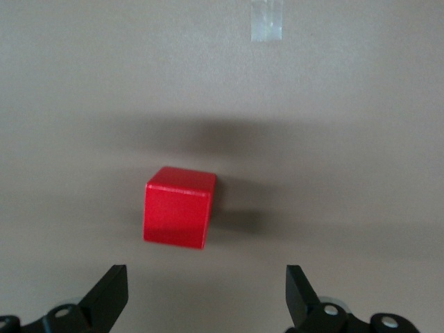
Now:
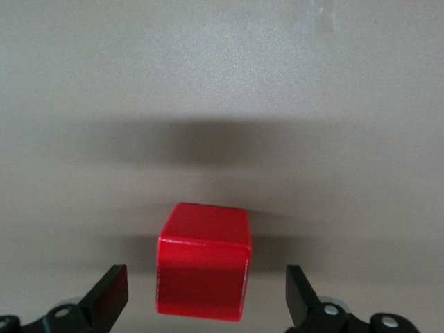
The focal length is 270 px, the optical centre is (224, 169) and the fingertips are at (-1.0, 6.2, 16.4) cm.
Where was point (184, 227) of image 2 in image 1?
[166, 179]
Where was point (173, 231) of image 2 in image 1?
[157, 182]
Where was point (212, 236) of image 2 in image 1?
[185, 185]
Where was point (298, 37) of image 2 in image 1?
[254, 44]
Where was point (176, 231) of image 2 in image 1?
[160, 182]
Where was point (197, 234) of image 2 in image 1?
[174, 184]
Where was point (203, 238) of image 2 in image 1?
[179, 187]
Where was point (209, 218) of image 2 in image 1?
[185, 176]
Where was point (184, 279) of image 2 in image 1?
[163, 216]
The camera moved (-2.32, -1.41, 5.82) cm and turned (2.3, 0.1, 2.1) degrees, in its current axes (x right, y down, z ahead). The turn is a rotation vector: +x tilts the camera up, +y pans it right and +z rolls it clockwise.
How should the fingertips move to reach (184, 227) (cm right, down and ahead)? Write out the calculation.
Match in image 1: (166, 179)
Lens distortion: small
Corrected for the turn = (166, 179) rotated by (-2.3, -0.1, -2.1) degrees = (166, 192)
Parallax in y = 192 - 227 = -35 px
Pixels from centre = 192 - 169 = 23 px
Depth = (focal length * move down - pixels from centre * move ahead) / parallax = (270 * (-1.41) - 23 * 5.82) / (-35) = (-380.7 - 133.86) / (-35) = -514.56 / (-35) = 14.7 cm
Right of the camera = (x - centre x) * depth / focal length = (184 - 224) * 14.7 / 270 = -2.2 cm
Down from the camera = (y - centre y) * depth / focal length = (227 - 169) * 14.7 / 270 = 3.2 cm
From the fingertips = (right, down, depth) - fingertips = (-2.2, 3.2, 14.7) - (-1.0, 6.2, 16.4) = (-1.2, -3.0, -1.7) cm
Would closing now pinch that exact spot? no
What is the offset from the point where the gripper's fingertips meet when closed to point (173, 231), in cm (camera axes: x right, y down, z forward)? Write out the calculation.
Match in image 1: (157, 182)
Lens distortion: small
Corrected for the turn = (157, 182) rotated by (-2.3, -0.1, -2.1) degrees = (157, 195)
Parallax in y = 195 - 231 = -36 px
Pixels from centre = 195 - 169 = 26 px
Depth = (focal length * move down - pixels from centre * move ahead) / parallax = (270 * (-1.41) - 26 * 5.82) / (-36) = (-380.7 - 151.32) / (-36) = -532.02 / (-36) = 14.8 cm
Right of the camera = (x - centre x) * depth / focal length = (173 - 224) * 14.8 / 270 = -2.8 cm
Down from the camera = (y - centre y) * depth / focal length = (231 - 169) * 14.8 / 270 = 3.4 cm
From the fingertips = (right, down, depth) - fingertips = (-2.8, 3.4, 14.8) - (-1.0, 6.2, 16.4) = (-1.8, -2.8, -1.6) cm
Would closing now pinch that exact spot? no
